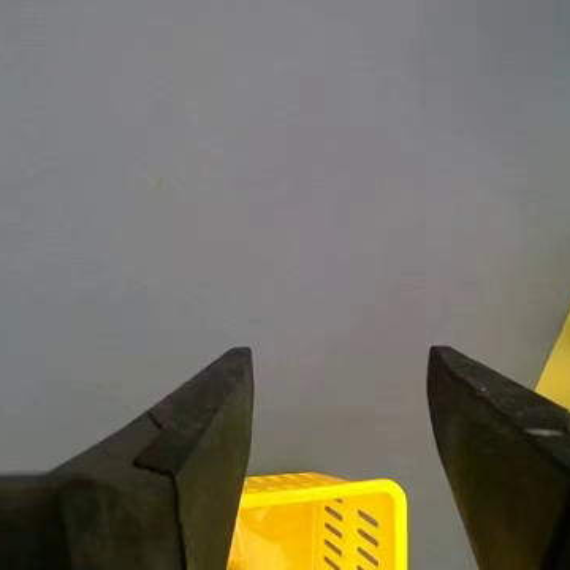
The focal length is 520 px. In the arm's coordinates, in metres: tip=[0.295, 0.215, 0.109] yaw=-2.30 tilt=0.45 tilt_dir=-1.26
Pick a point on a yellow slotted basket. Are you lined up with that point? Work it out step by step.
Yellow slotted basket: pixel (315, 520)
Going straight down, the gripper lands at: (258, 331)
Gap right in the image ~ 0.024 m
Gap up in the image ~ -0.081 m
Image right, in the arm's axes = (cos(yaw), sin(yaw)) = (cos(-2.30), sin(-2.30)) = (-0.666, -0.746)
Image up, in the arm's axes = (-sin(yaw), cos(yaw)) = (0.746, -0.666)
Move = gap right * image right + gap up * image up = 0.024 * (-0.666, -0.746) + (-0.081) * (0.746, -0.666) = (-0.076, 0.036) m
Target = tip + move = (0.295, 0.215) + (-0.076, 0.036) = (0.219, 0.251) m
Distance to move = sqrt((-0.076)**2 + 0.036**2) = 0.084 m
Lined up (within 0.02 m)? 0.084 >= 0.02, so no
